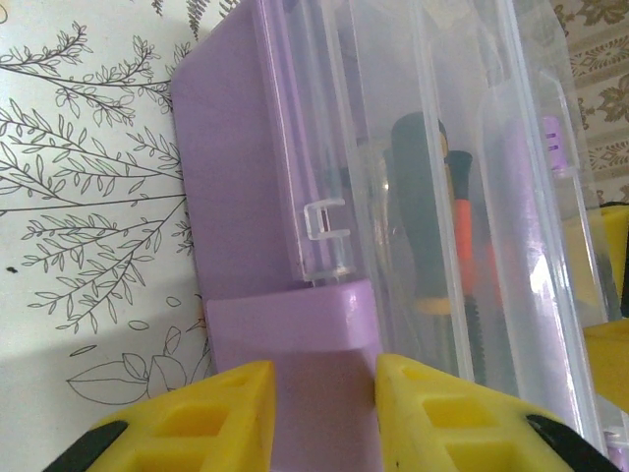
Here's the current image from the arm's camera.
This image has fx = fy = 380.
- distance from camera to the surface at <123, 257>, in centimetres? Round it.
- approximately 14 centimetres
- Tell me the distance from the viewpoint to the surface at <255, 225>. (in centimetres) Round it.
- approximately 12 centimetres
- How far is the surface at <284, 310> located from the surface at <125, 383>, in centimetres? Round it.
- approximately 7 centimetres
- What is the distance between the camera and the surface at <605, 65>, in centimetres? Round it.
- approximately 54 centimetres
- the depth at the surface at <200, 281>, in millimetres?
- approximately 154 millimetres
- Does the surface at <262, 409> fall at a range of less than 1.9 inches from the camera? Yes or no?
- no
